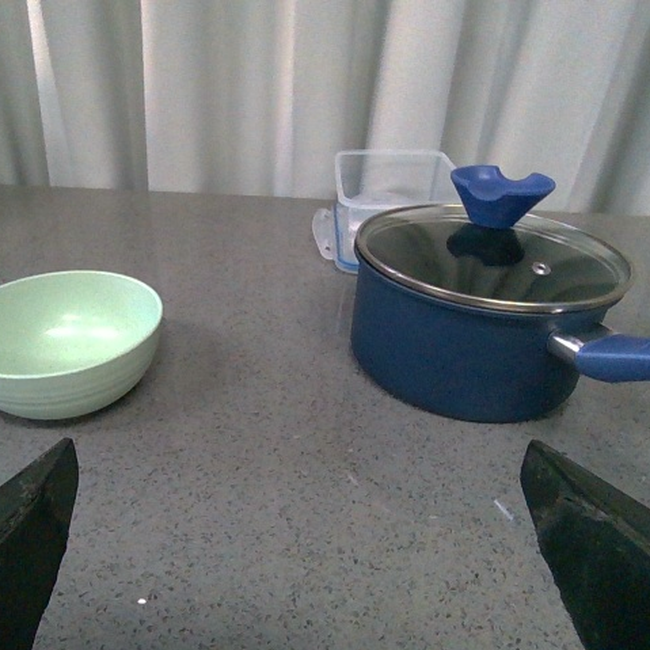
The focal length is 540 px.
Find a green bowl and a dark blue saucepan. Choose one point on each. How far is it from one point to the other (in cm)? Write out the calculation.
Green bowl: pixel (46, 346), depth: about 40.4 cm
Dark blue saucepan: pixel (478, 318), depth: about 30.7 cm
Gap across the image: about 28.2 cm
Depth gap = 40.4 - 30.7 = 9.7 cm
Distance = sqrt(gap across the image^2 + depth gap^2) = sqrt(28.2^2 + 9.7^2) = 29.8 cm
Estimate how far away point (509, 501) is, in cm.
29.4
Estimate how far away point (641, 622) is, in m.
0.074
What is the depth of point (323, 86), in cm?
68.0
